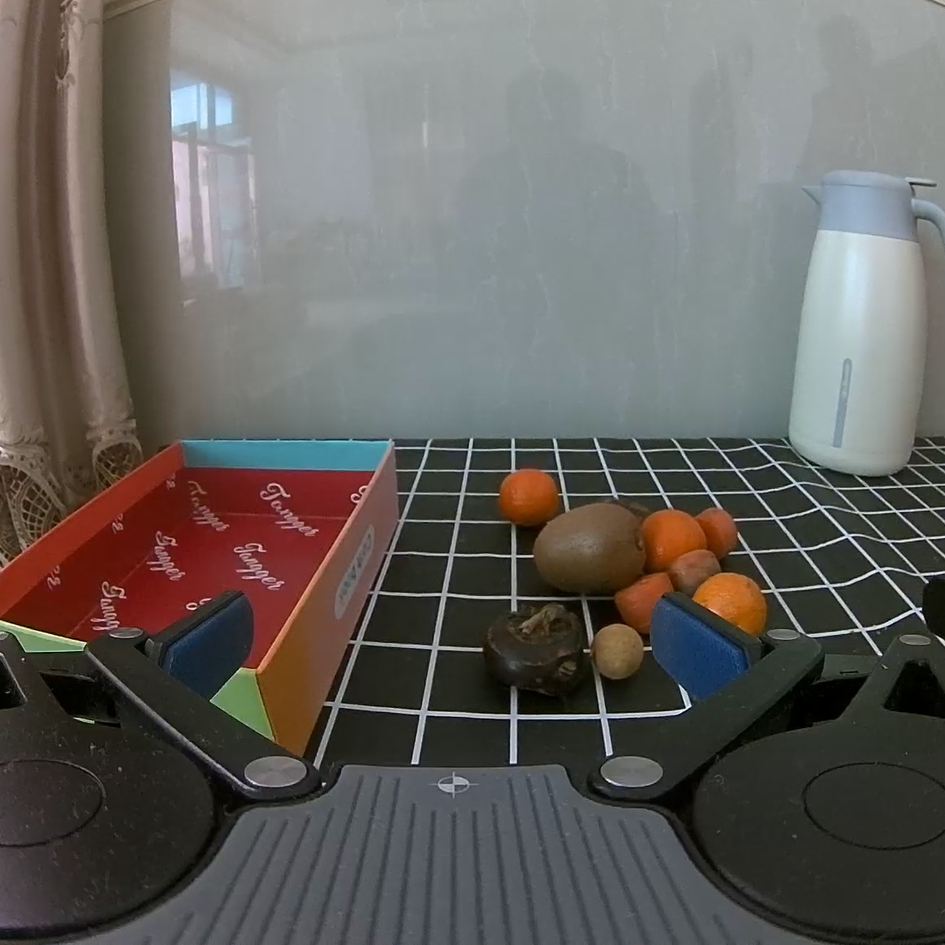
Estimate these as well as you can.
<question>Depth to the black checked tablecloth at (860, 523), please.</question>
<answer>Around 372mm.</answer>
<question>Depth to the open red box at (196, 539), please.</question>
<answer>Around 389mm.</answer>
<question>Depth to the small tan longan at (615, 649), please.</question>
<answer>Around 252mm.</answer>
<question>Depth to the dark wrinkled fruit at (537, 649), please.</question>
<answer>Around 248mm.</answer>
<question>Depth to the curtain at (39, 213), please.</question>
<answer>Around 495mm.</answer>
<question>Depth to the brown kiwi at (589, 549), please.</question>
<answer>Around 303mm.</answer>
